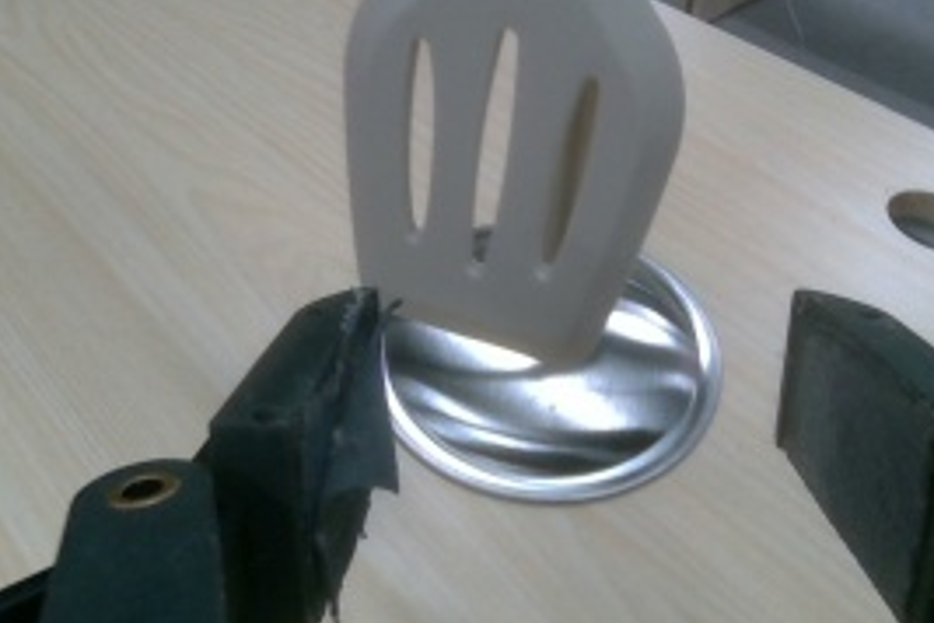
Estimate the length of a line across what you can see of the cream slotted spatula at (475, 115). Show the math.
Real size ~ 7.7 cm
Edge pixels: (348, 115), (680, 115)
Size in the image = 680 - 348 = 332 px
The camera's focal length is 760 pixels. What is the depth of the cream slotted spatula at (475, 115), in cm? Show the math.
Distance = focal length * real size / size in the image = 760 * 7.7 / 332 = 17.6 cm
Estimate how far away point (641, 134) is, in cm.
17.0
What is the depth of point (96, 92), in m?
0.42
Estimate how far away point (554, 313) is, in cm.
19.0
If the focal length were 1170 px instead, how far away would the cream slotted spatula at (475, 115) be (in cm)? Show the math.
Distance = focal length * real size / size in the image = 1170 * 7.7 / 332 = 27.1 cm
